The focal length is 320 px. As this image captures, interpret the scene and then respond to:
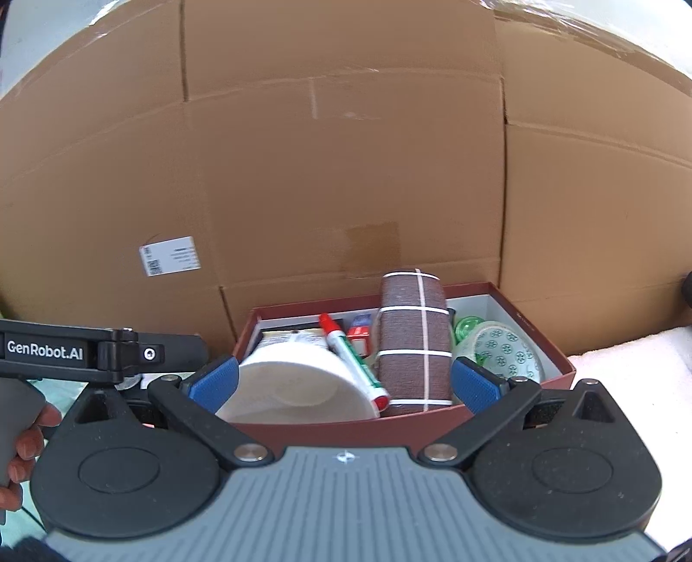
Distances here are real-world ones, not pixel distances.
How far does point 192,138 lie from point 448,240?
29.0 cm

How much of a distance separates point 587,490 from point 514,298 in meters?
0.374

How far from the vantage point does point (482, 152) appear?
0.986 feet

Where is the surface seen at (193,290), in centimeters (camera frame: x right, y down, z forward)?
(-17.6, 0.4, 33.7)

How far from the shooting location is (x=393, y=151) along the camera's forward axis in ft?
0.971

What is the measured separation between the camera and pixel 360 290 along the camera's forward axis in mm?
353

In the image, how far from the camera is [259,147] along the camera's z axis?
0.283 metres

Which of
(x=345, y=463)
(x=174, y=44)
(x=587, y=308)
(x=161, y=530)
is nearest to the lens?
(x=161, y=530)

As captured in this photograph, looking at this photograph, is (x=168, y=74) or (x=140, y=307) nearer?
(x=168, y=74)

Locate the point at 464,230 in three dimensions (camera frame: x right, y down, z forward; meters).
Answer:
(0.127, -0.063, 0.335)

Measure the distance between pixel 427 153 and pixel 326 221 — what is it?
125 millimetres

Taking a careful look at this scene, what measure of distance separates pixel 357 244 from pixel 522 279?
21.2 cm

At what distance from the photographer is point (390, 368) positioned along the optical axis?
0.229m

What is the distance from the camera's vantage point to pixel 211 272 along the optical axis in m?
0.330

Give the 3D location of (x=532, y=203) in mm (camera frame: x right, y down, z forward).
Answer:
(214, -97, 324)

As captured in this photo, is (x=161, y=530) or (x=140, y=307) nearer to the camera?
(x=161, y=530)

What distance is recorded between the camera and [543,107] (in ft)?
0.913

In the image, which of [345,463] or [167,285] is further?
[167,285]

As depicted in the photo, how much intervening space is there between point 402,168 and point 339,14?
176 mm

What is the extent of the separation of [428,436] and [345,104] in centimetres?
29.0

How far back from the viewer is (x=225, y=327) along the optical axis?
1.175 ft

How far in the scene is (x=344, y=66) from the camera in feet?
0.840

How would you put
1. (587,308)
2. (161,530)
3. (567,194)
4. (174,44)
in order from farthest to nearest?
(587,308) > (567,194) > (174,44) > (161,530)
